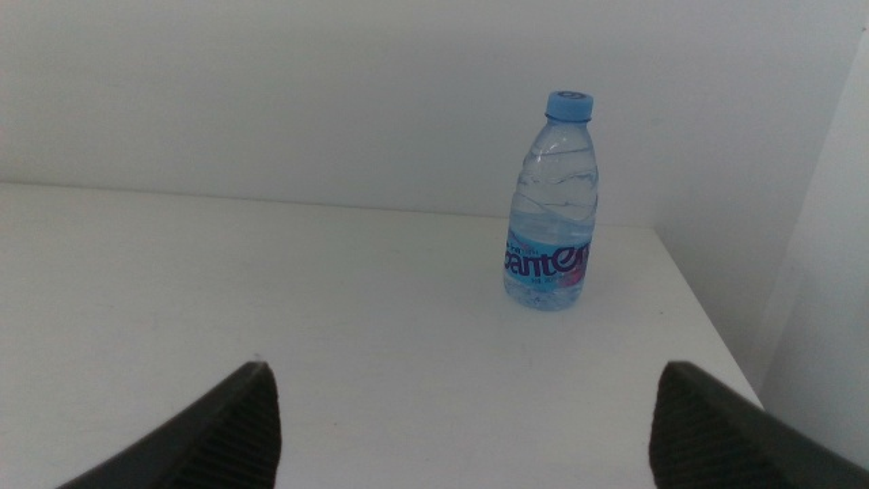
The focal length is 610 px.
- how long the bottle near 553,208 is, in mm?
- Judging from the image, the bottle near 553,208 is about 167 mm long.
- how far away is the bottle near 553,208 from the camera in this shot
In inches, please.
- The range from the camera to the bottle near 553,208 is 18 in.
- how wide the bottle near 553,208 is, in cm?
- The width of the bottle near 553,208 is 6 cm.
